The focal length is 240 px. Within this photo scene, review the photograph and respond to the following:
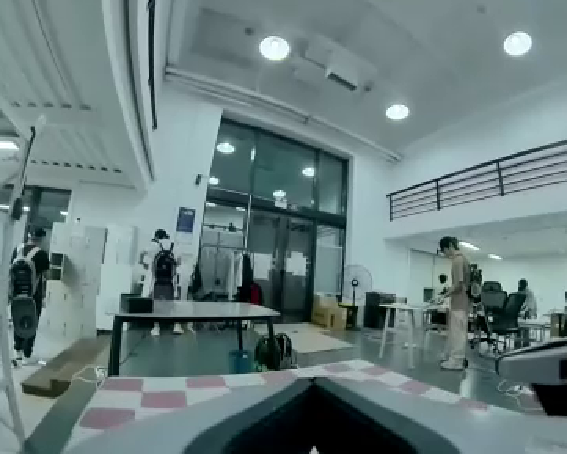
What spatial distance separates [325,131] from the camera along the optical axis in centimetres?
590.5

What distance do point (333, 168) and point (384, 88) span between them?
7.635 feet

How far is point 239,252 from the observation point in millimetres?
4540

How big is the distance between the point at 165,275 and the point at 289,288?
272.8cm

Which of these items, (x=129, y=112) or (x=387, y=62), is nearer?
(x=129, y=112)

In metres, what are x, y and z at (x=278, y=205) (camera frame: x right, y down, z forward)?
(-0.106, -0.495, 5.317)

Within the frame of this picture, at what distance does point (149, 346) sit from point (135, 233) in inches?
78.39

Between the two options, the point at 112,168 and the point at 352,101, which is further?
the point at 352,101

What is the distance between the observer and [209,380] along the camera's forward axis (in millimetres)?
457

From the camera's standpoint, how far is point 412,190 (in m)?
5.687

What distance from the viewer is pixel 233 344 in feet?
9.949

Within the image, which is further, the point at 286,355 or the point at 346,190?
the point at 346,190

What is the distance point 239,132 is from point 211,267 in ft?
10.171

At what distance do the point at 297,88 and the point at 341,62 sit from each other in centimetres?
137.2

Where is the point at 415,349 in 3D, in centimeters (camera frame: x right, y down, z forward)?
(204.8, 187.5, 302.4)

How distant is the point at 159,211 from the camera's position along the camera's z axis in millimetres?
4059

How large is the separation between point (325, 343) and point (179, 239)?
3.087 metres

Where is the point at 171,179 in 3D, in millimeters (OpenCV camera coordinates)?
(-2058, -902, 4253)

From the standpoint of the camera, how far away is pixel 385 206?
20.653 ft

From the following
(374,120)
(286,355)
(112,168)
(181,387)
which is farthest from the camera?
(374,120)

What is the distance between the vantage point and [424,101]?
484.3cm

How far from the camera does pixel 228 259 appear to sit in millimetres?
4363

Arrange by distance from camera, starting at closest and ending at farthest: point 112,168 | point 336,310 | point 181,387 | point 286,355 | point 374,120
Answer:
1. point 181,387
2. point 286,355
3. point 112,168
4. point 336,310
5. point 374,120
